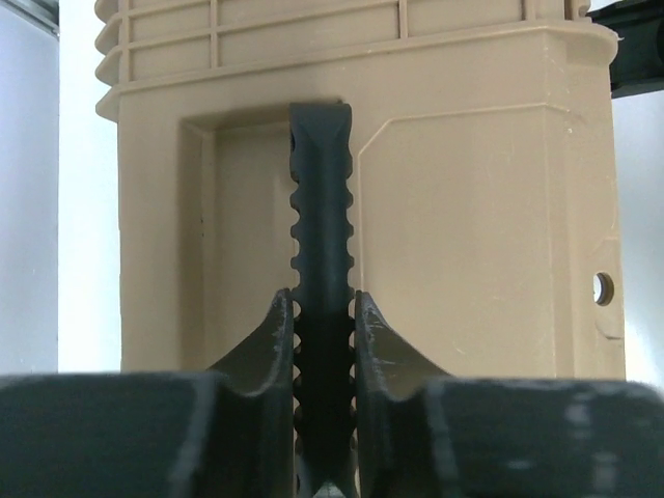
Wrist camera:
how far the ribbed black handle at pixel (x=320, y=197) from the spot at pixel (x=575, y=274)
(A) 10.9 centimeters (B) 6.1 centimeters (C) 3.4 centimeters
A
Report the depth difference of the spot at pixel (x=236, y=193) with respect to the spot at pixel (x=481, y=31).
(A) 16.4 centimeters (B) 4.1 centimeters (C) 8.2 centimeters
B
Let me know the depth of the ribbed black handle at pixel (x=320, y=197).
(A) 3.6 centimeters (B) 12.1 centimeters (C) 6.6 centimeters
B
